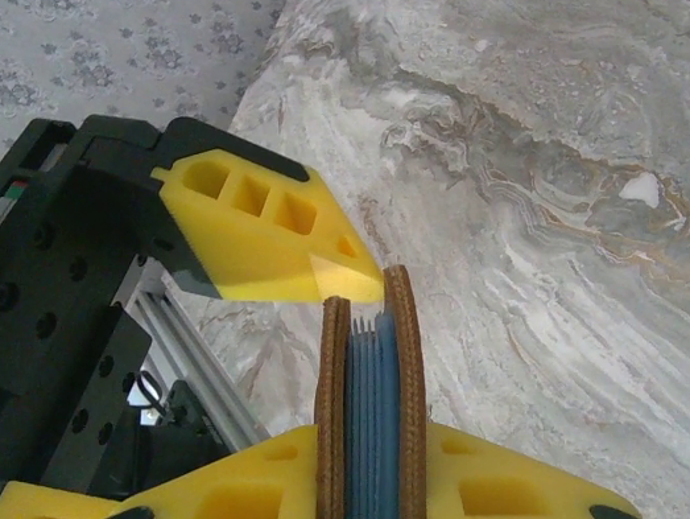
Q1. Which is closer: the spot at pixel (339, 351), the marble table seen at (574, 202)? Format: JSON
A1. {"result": "spot at pixel (339, 351)"}

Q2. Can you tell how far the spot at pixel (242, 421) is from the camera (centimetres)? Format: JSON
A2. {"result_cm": 48.7}

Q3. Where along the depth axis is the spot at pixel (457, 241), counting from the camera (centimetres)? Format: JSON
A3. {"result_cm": 35.7}

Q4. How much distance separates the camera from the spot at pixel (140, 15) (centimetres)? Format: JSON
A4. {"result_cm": 61.9}

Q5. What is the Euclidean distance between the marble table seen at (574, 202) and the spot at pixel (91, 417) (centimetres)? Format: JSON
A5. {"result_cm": 27.0}

